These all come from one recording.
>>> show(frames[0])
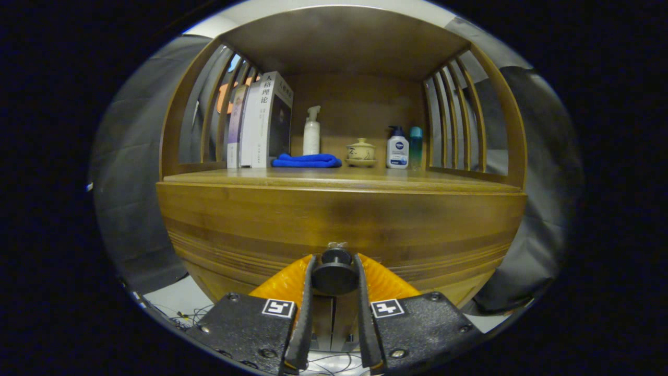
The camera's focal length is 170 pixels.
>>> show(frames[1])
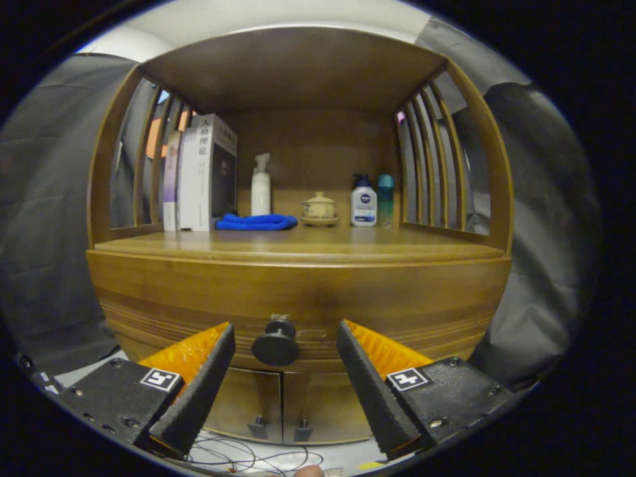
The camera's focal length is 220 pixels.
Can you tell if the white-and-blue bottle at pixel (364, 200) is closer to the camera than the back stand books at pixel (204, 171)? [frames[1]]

No

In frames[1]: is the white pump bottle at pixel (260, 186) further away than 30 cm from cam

Yes

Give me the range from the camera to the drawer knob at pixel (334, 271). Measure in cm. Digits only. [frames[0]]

11

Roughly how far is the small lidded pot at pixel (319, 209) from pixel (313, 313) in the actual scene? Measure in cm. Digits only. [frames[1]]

30

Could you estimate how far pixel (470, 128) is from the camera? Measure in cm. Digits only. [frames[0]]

25

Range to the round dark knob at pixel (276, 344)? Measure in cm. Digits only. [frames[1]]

14

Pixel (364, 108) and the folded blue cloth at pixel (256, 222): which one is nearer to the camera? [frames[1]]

folded blue cloth at pixel (256, 222)

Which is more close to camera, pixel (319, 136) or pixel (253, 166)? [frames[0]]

pixel (253, 166)

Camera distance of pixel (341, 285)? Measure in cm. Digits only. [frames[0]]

11

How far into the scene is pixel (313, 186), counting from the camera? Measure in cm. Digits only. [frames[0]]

14

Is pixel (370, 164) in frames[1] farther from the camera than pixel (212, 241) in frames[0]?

Yes

